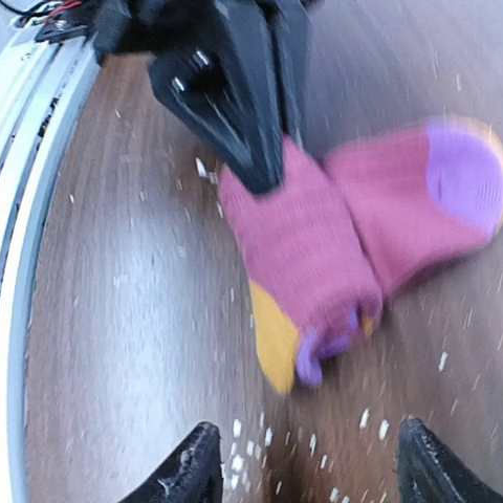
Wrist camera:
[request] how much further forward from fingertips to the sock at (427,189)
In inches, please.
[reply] 4.2 inches
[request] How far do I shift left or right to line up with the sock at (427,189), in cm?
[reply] Right by 6.0 centimeters
